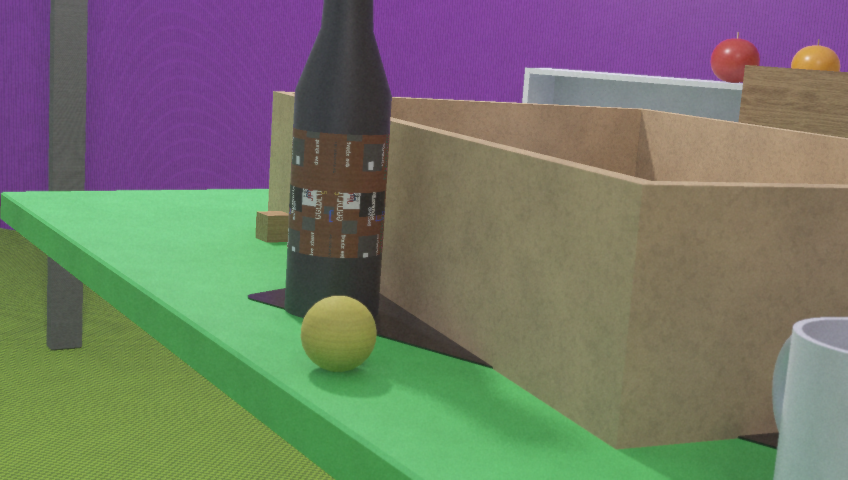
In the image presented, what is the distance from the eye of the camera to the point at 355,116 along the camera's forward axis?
0.676 m

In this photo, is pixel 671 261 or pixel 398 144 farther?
pixel 398 144

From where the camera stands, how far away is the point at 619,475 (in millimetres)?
479

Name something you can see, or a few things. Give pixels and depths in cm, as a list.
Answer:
- mug (812, 401): 40.5 cm
- block (272, 226): 94.7 cm

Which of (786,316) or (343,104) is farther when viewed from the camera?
(343,104)

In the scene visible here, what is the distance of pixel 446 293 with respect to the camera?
26.77 inches

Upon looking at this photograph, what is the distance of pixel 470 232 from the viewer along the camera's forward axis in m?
0.649

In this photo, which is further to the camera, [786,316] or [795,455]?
[786,316]

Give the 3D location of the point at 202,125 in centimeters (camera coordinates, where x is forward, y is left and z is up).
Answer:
(388.4, 75.7, 39.1)

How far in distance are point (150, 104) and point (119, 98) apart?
133mm

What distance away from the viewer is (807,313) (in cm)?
53.9

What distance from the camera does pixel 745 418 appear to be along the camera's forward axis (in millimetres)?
536

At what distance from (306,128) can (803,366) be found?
36.1 cm

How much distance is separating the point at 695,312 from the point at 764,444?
0.073 meters

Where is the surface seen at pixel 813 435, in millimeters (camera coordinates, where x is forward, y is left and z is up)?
(405, -139, -70)

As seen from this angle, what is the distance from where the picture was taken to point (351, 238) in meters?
0.690

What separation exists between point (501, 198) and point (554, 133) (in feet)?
1.767

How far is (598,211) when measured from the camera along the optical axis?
52.2 cm
